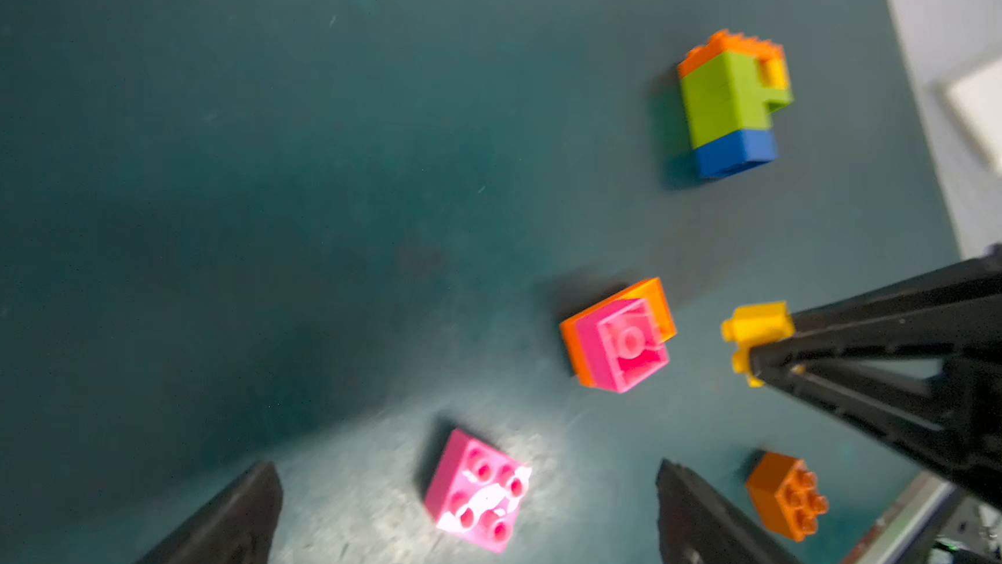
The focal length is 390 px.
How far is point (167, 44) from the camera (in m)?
0.141
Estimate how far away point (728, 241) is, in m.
0.258
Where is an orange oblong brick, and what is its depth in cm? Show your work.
Location: (781, 485)
Opposite edges: (756, 510), (817, 480)
Size in the image = sqrt((817 - 756)^2 + (510 - 480)^2) = 68 px
Actual size: about 4.1 cm
Distance from the camera = focal length * actual size / size in the image = 390 * 4.1 / 68 = 23.5 cm
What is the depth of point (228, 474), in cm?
13.2
